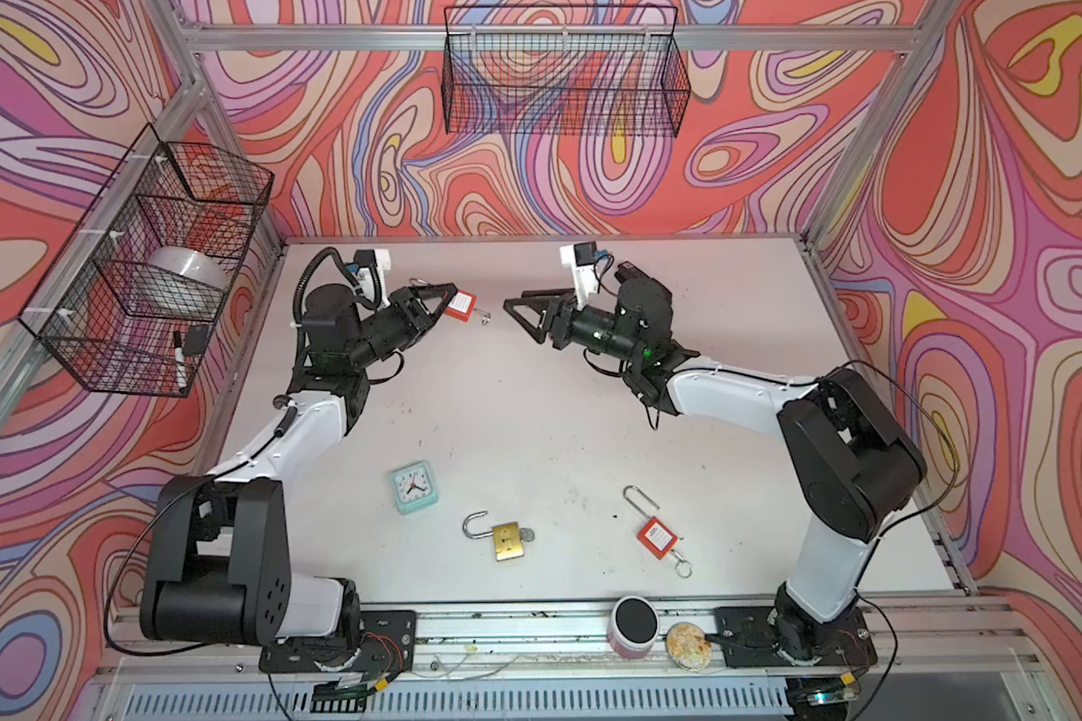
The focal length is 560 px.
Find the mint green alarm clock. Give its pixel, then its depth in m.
(415, 491), 0.856 m
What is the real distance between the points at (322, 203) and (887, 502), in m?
1.099
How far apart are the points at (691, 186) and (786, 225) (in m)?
0.272
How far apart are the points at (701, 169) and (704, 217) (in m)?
0.135
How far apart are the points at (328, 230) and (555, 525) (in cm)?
79.9
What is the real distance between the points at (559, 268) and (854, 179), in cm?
75.4
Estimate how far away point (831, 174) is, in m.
1.172
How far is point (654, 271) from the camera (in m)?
1.192
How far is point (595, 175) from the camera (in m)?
1.170
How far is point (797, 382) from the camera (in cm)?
55.4
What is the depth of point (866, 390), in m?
0.526
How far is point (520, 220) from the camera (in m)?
1.255
